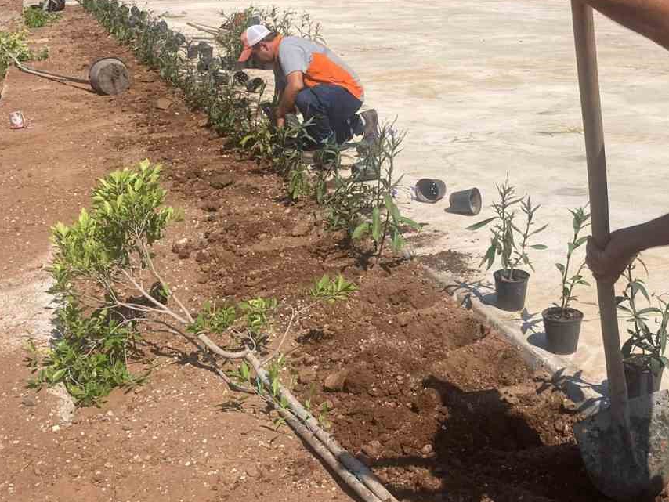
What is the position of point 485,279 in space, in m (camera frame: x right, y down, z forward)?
(0.71, 0.13, 4.57)

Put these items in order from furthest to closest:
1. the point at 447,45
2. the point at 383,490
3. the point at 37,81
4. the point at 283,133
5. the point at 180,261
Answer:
the point at 447,45
the point at 37,81
the point at 283,133
the point at 180,261
the point at 383,490

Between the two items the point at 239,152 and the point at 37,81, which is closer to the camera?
the point at 239,152

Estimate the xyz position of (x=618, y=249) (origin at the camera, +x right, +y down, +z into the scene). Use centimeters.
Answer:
(70, 0, 235)

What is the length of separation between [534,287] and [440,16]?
12.5 metres

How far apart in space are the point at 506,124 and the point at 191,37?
248 inches

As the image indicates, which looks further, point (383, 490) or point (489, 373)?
point (489, 373)

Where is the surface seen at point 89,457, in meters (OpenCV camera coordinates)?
(-0.80, 0.68, 3.39)

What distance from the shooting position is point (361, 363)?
3772mm

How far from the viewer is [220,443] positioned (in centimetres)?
338

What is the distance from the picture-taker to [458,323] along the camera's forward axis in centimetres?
407

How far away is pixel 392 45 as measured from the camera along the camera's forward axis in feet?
41.1

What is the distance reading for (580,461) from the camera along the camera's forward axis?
3059mm

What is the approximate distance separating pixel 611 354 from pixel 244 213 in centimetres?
331

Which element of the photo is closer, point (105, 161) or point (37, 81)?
point (105, 161)

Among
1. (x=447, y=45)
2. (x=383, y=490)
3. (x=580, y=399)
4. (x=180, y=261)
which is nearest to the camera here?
(x=383, y=490)

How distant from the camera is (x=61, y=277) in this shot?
3792mm

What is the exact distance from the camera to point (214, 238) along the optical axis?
532 centimetres

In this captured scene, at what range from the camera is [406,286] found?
14.6 ft

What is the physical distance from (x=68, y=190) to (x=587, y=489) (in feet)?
14.7

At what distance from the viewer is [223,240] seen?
5274mm

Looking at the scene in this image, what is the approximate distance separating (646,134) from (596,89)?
214 inches

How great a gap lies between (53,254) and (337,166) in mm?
1562
